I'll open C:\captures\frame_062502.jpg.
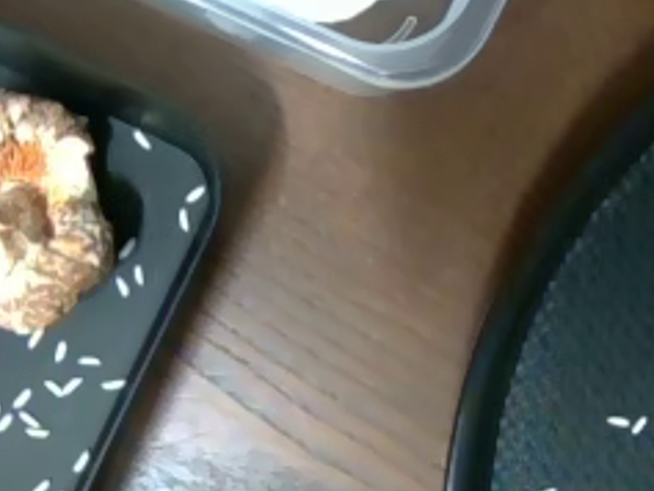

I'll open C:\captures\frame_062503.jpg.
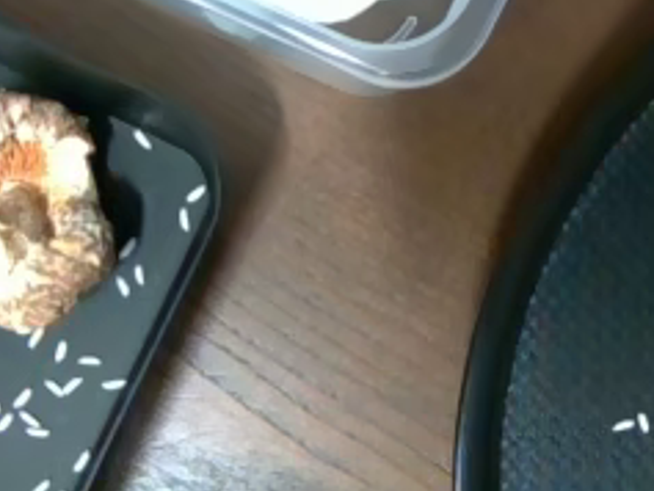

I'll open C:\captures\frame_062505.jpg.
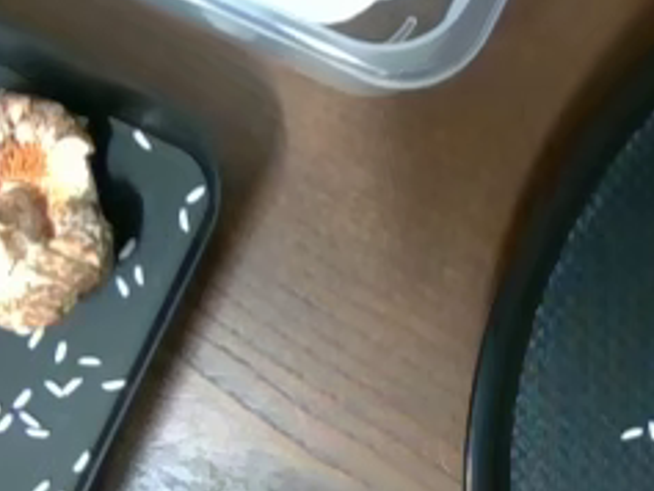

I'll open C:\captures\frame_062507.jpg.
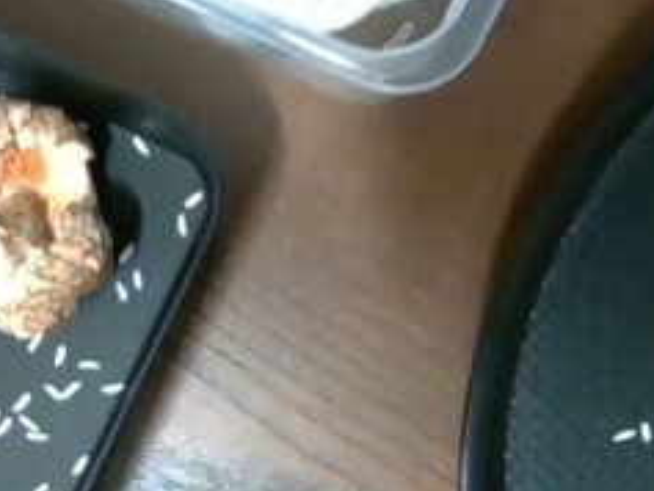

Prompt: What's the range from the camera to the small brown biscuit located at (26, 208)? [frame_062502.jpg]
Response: 10.3 inches

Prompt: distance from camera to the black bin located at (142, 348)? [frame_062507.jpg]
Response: 10.8 inches

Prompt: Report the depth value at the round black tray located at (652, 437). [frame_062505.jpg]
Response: 10.5 inches

